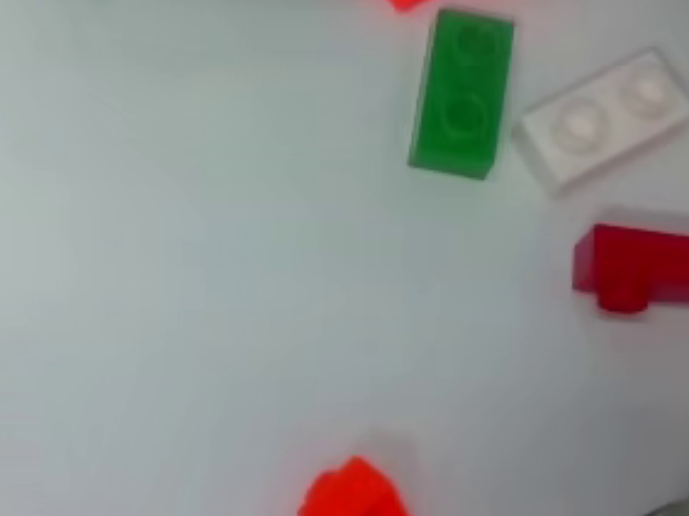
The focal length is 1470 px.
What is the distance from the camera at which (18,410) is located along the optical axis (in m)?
0.28

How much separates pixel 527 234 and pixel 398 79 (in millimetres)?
42

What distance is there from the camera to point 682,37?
0.32 meters

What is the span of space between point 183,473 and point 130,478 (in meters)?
0.01

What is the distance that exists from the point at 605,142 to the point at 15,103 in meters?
0.12

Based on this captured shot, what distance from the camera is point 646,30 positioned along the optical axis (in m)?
0.32

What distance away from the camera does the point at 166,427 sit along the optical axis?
10.96 inches

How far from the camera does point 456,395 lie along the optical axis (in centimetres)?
28.8

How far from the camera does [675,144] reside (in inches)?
12.21

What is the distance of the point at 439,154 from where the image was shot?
29.2cm

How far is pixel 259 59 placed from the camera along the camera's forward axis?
11.96 inches

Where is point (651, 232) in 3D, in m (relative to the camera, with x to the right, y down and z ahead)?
(0.058, -0.005, 0.287)

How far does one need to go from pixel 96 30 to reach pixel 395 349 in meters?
0.09

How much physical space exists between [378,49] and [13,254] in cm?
8.7

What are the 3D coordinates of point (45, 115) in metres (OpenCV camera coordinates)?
(-0.061, -0.029, 0.294)

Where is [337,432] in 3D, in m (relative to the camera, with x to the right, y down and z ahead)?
(-0.001, 0.033, 0.283)

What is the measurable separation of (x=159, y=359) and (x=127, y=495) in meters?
0.03

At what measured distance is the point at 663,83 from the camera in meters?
0.31
